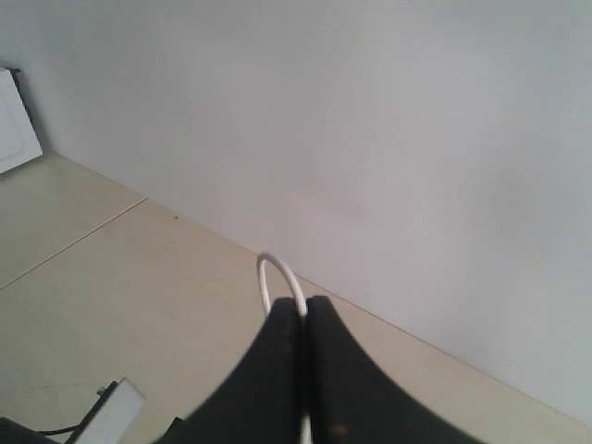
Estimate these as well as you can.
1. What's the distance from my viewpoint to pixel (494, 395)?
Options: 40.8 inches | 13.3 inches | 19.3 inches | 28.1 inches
28.1 inches
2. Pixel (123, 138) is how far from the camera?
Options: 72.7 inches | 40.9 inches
40.9 inches
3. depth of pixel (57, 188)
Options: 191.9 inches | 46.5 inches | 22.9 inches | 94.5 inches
46.5 inches
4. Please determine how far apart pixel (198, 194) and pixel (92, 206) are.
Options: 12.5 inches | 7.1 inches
12.5 inches
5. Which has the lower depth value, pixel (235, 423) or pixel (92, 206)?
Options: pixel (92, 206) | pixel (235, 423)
pixel (235, 423)
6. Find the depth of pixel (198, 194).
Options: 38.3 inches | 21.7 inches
38.3 inches
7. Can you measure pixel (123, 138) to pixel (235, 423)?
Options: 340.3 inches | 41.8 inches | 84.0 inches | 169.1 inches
41.8 inches
